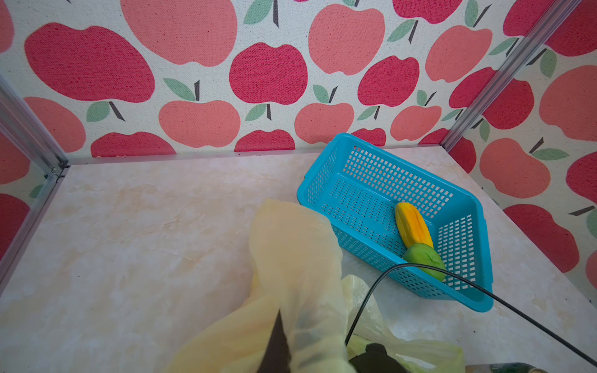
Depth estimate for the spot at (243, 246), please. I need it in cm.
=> Around 42.3 cm.
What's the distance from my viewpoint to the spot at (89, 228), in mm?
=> Depth: 395 mm.
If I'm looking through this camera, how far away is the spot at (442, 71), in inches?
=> Somewhere near 23.7 in.
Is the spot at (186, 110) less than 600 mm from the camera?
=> Yep
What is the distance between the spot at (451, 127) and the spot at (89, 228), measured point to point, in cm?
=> Roughly 107.8 cm.
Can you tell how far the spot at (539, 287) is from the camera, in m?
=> It's roughly 0.476 m from the lens.
